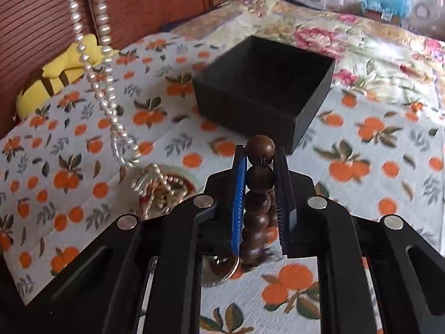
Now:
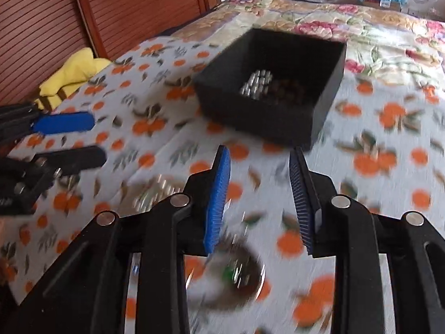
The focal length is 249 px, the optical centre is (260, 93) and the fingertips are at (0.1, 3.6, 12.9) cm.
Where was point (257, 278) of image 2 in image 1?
[233, 260]
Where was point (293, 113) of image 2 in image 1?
[279, 118]
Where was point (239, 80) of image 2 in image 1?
[234, 83]
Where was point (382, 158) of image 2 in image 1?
[356, 166]
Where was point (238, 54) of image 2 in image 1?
[236, 59]
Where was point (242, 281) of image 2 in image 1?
[220, 262]
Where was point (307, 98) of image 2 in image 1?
[294, 105]
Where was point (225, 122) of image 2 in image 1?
[218, 120]
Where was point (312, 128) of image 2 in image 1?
[295, 133]
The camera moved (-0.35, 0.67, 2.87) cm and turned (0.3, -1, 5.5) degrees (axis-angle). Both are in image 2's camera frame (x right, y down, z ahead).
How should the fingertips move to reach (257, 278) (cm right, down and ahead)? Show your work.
Match in image 1: (233, 260)
Lens distortion: too large to triangulate
Estimated depth ~ 14.1 cm
Right of the camera ~ -0.2 cm
Down from the camera ~ 13.2 cm
Offset = (right, down, depth) - fingertips = (-0.2, 13.2, 14.1) - (0.1, 3.6, 12.9) = (-0.3, 9.6, 1.2) cm
Would closing now pinch that exact spot? no
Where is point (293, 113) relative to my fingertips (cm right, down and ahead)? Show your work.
Match in image 1: (279, 118)
Lens distortion: small
Without the rotation = (279, 118) rotated by (-0.3, 1, -5.5) degrees = (286, 117)
Disparity in x = 286 - 293 = -7 px, too small to triangulate
Estimated depth ~ 19.9 cm
Right of the camera = (x - centre x) * depth / focal length = (293 - 260) * 19.9 / 249 = 2.6 cm
Down from the camera = (y - centre y) * depth / focal length = (113 - 93) * 19.9 / 249 = 1.6 cm
Offset = (right, down, depth) - fingertips = (2.6, 1.6, 19.9) - (0.1, 3.6, 12.9) = (2.5, -2.0, 7.0) cm
Would closing now pinch that exact spot? no
